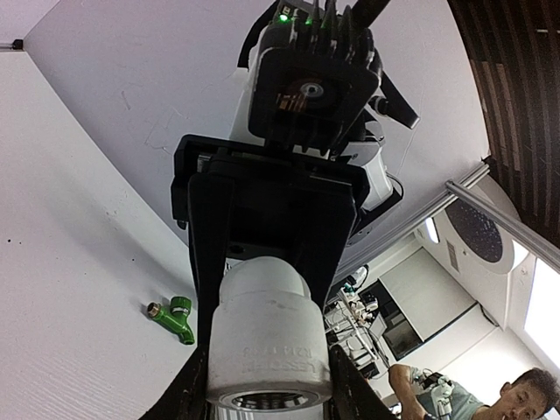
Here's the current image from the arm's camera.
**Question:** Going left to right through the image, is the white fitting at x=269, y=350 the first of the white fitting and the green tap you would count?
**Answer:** No.

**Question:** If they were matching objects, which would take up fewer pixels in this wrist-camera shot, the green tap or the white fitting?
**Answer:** The green tap.

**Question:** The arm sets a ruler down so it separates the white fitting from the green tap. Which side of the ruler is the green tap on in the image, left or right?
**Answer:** Left.

